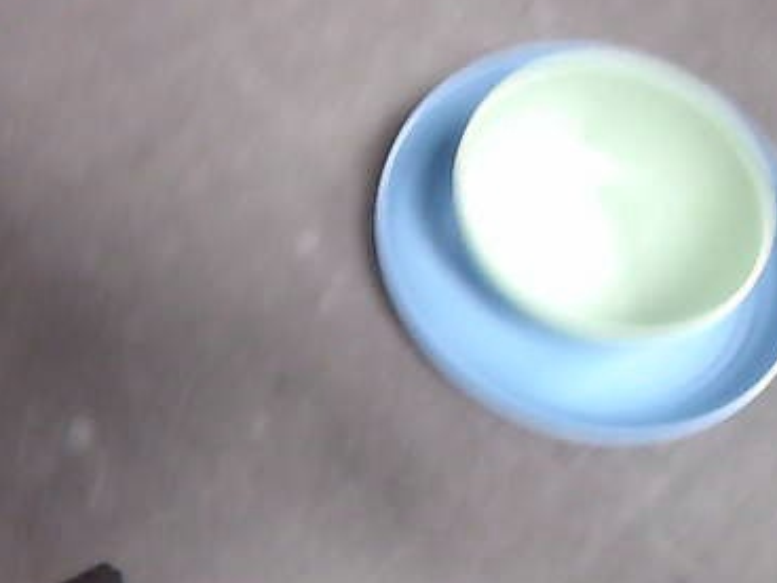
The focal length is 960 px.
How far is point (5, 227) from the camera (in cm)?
41.3
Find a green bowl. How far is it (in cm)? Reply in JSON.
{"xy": [615, 195], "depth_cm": 46.3}
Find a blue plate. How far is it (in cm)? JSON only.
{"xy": [585, 391], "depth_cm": 42.6}
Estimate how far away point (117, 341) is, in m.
0.403
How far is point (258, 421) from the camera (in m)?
0.401
